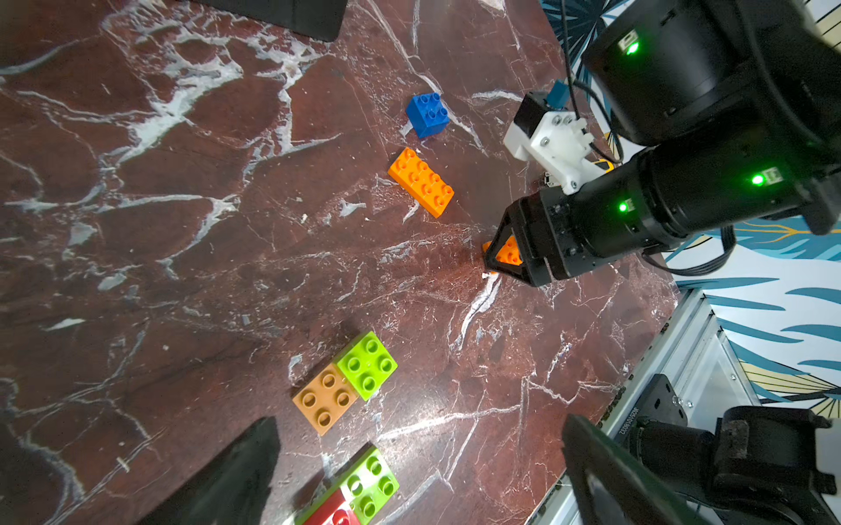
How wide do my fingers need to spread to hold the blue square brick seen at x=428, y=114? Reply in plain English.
It measures about 3.7 cm.
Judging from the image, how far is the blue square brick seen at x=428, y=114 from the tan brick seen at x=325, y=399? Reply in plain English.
approx 25.2 cm
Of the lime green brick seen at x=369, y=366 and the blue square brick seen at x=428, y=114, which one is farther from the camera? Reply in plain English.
That would be the blue square brick.
